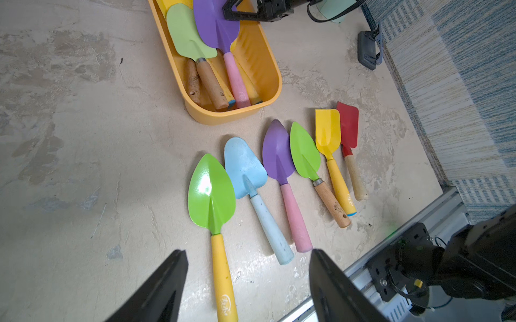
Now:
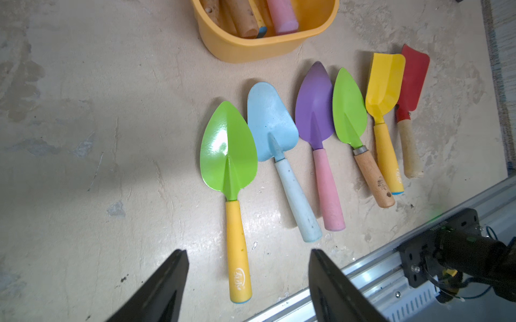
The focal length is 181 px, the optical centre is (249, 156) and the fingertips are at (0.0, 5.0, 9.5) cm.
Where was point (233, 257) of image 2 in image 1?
[219, 285]
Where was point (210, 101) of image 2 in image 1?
[195, 154]
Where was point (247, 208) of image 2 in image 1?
[230, 241]
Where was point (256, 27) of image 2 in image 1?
[226, 103]
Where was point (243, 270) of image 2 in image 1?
[228, 296]
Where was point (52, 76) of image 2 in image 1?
[69, 146]
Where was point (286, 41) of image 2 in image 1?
[248, 110]
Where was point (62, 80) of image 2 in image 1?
[77, 148]
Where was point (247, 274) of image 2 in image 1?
[232, 300]
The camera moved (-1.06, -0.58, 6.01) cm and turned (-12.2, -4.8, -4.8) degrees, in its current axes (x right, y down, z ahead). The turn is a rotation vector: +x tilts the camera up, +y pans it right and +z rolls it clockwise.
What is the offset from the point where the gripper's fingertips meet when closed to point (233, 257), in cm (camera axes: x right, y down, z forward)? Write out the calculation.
In image 1: (219, 285)
Lens distortion: small, but non-square pixels can throw off triangulation
Depth: about 20.8 cm
Right of the camera: about -1.8 cm
Down from the camera: about 10.9 cm
From the fingertips = (right, down, depth) - fingertips = (-1.8, 10.9, 20.8) - (0.0, 5.0, 9.5) = (-1.8, 5.9, 11.3) cm
Is that point where the fingertips would close? no
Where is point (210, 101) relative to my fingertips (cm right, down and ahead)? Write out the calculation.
In image 1: (195, 154)
Lens distortion: small, but non-square pixels can throw off triangulation
Depth: about 22.3 cm
Right of the camera: about -4.8 cm
Down from the camera: about -6.3 cm
From the fingertips = (right, down, depth) - fingertips = (-4.8, -6.3, 22.3) - (0.0, 5.0, 9.5) = (-4.8, -11.3, 12.8) cm
Is that point where the fingertips would close? no
